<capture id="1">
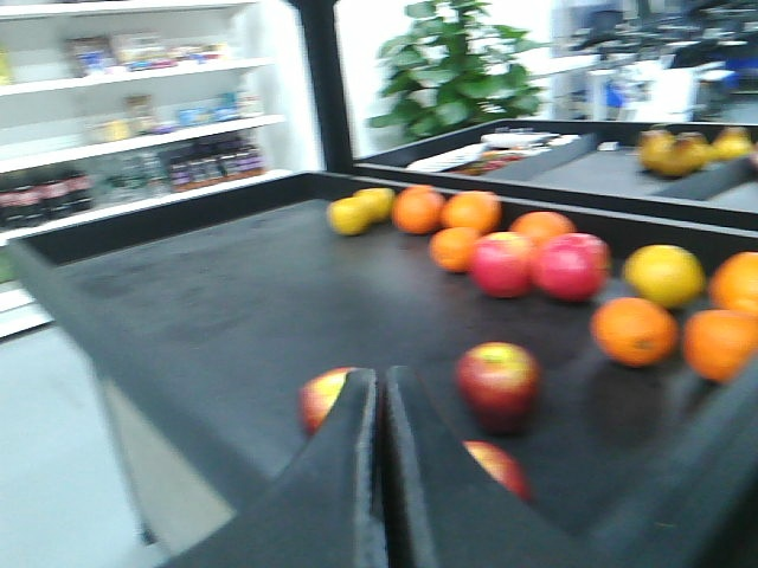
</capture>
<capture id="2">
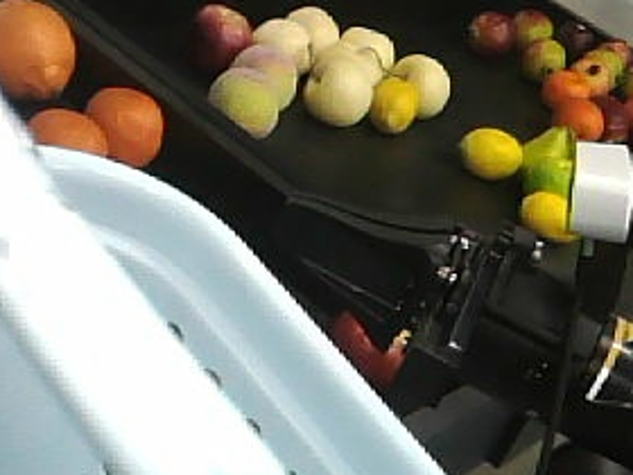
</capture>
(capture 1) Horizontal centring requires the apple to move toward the left.
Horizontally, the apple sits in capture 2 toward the left.
